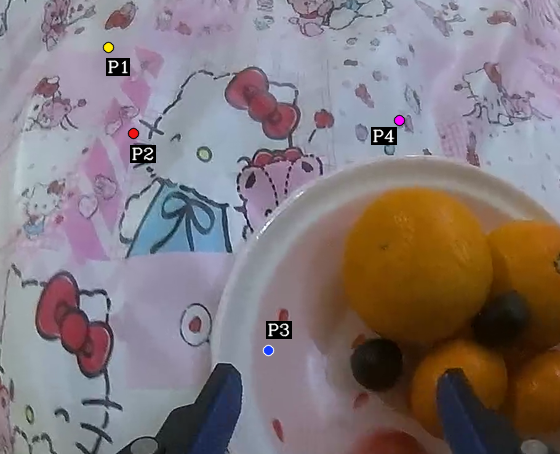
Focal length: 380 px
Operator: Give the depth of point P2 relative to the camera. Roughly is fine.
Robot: Maybe 21 centimeters.
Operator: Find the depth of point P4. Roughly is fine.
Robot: 21 centimeters.
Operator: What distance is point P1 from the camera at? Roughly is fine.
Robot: Approximately 24 centimeters.
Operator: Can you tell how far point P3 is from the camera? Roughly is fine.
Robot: The depth is 15 centimeters.
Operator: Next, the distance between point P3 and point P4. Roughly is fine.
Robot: About 15 centimeters, straight-line.
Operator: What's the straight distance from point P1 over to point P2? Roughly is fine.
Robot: Around 10 centimeters.
